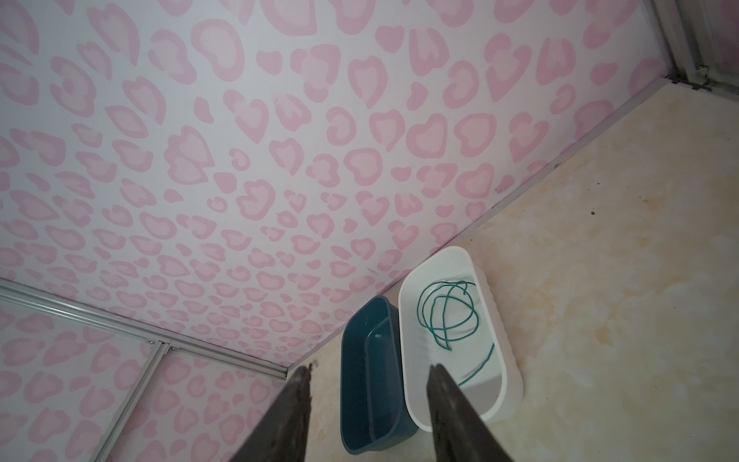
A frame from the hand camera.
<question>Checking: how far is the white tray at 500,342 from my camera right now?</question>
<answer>approx. 32.2 cm</answer>
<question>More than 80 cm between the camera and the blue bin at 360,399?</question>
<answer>no</answer>
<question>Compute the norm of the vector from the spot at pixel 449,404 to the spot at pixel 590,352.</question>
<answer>approx. 33.2 cm</answer>
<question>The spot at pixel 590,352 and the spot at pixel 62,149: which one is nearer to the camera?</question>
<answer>the spot at pixel 590,352</answer>
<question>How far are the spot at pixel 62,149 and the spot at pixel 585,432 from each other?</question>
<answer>approx. 86.3 cm</answer>
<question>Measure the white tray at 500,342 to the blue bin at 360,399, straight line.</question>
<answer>approx. 32.9 cm</answer>
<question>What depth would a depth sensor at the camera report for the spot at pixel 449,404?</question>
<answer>approx. 7.2 cm</answer>
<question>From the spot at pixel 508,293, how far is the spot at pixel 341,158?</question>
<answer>approx. 34.6 cm</answer>
